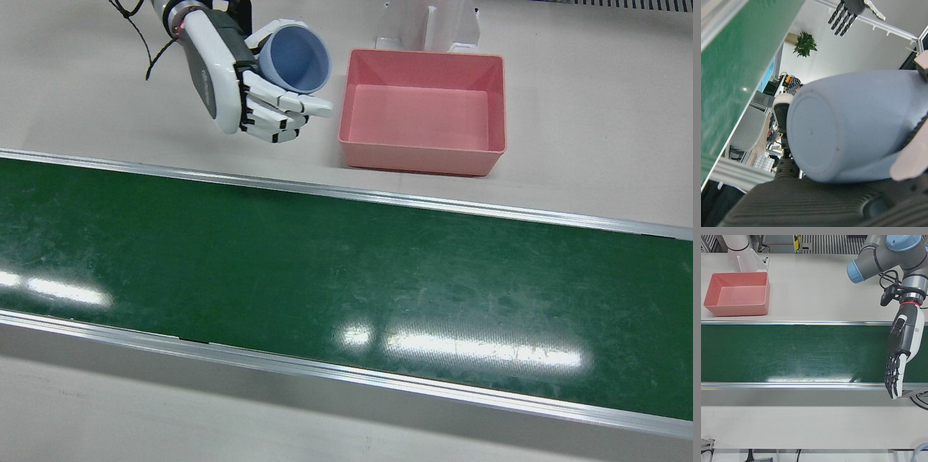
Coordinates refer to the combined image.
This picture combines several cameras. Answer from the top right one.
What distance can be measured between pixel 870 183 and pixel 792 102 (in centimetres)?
5.7

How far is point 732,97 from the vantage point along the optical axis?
0.424m

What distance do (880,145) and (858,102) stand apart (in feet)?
0.072

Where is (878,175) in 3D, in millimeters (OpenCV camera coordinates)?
(30, 29, 101)

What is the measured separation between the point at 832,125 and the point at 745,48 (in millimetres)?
370

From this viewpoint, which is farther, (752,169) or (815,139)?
(752,169)

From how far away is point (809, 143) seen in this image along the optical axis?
11.0 centimetres

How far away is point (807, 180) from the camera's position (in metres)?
0.102

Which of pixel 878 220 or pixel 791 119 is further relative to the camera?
pixel 791 119

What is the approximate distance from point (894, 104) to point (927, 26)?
1466 mm

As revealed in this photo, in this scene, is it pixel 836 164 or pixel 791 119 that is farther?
pixel 791 119

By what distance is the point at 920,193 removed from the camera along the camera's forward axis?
70 mm

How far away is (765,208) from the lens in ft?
0.273

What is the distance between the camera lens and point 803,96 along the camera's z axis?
109 millimetres

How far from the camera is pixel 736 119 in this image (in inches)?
19.16

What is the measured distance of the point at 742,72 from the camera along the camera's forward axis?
438mm

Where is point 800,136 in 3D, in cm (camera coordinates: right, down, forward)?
(-0.7, 1.2, 11.5)

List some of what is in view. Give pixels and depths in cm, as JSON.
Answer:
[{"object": "cup", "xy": [863, 132], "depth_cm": 9.4}]
